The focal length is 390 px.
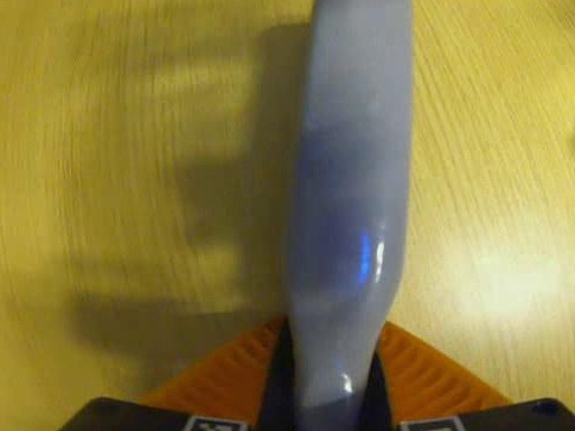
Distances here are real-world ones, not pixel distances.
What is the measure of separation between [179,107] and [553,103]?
0.659ft

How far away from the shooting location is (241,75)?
174mm

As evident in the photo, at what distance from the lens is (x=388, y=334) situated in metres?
0.132

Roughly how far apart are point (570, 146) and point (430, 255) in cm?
10.6

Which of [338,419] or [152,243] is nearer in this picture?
[338,419]

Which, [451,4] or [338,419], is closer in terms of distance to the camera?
[338,419]

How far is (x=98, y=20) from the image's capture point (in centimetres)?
18.6

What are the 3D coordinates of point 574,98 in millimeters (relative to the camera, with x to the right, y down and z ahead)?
(163, -69, 161)

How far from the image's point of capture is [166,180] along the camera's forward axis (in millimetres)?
172

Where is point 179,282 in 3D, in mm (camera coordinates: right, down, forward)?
(-50, 36, 168)

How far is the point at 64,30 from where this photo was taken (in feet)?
0.615

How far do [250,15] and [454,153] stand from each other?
0.135 metres

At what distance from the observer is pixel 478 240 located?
0.528ft

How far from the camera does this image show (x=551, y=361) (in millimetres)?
151

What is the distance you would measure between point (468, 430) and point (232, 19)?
0.221m

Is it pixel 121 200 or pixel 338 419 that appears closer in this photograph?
pixel 338 419

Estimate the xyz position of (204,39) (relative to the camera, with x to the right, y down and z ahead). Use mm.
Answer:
(-47, -104, 178)

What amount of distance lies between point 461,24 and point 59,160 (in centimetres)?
24.0

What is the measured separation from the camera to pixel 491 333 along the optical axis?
15.6 cm

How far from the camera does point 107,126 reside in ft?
0.583

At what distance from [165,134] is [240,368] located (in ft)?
0.410
